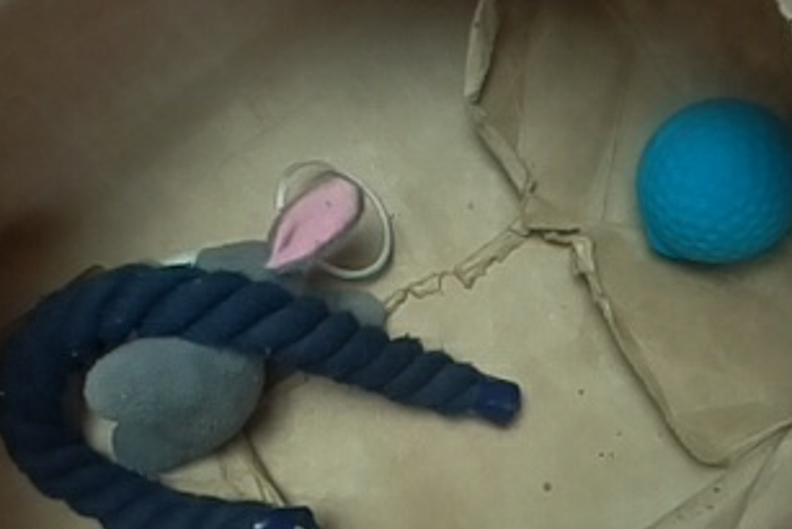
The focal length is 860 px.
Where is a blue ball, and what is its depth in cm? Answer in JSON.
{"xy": [721, 171], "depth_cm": 19.8}
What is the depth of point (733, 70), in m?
0.218
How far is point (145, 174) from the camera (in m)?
0.234
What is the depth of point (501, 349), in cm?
23.3
